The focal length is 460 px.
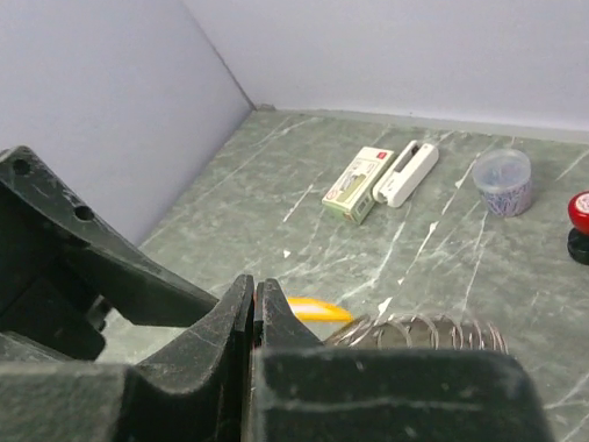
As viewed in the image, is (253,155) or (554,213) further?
(253,155)

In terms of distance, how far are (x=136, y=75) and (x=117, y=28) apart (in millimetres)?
80

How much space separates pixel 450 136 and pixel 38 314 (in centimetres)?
59.5

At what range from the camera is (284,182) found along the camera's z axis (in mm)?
775

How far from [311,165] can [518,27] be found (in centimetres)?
35.3

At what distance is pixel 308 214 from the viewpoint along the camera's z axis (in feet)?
2.286

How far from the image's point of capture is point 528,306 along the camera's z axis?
18.36 inches

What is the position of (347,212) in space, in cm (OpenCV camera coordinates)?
(7.2, -1.1, 62.0)

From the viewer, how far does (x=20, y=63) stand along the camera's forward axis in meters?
0.676

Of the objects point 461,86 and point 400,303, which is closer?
point 400,303

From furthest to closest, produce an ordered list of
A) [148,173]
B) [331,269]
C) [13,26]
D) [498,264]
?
[148,173]
[13,26]
[331,269]
[498,264]

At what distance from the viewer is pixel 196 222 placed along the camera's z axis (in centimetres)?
81.6

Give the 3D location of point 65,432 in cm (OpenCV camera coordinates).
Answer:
(-1.6, 1.4, 3.0)

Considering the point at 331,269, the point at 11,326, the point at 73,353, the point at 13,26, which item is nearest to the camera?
the point at 11,326

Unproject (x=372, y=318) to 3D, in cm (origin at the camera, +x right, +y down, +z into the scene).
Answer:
(9.1, 11.4, 53.7)

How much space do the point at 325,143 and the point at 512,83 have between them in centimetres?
30.2

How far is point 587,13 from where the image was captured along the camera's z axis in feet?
1.546

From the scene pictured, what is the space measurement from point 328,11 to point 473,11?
0.699 ft

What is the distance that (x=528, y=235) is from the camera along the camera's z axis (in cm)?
51.5

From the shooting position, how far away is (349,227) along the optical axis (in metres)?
0.643

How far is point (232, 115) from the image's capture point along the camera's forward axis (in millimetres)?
976

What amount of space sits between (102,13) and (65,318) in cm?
69.1

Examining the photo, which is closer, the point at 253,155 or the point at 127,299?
the point at 127,299
